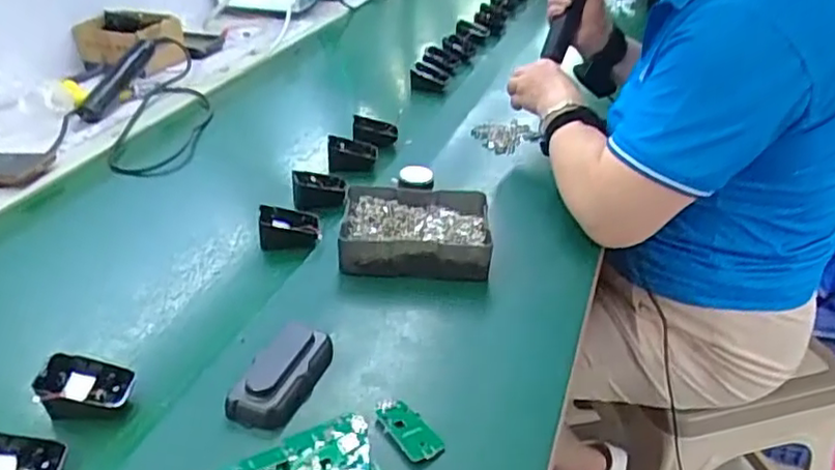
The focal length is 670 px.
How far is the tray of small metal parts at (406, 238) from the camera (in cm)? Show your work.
Edges: (339, 229), (491, 237)
Actual size ≈ 16.8 cm
Apparent size = √((491 − 339)² + (237 − 229)²) = 152 px
Distance = focal length × actual size ÷ apparent size = 670 × 16.8 ÷ 152 = 74.1 cm
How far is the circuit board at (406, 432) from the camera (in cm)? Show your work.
Edges: (381, 401), (433, 459)
Actual size ≈ 6.1 cm
Apparent size = √((433 − 381)² + (459 − 401)²) = 78 px
Distance = focal length × actual size ÷ apparent size = 670 × 6.1 ÷ 78 = 52.4 cm
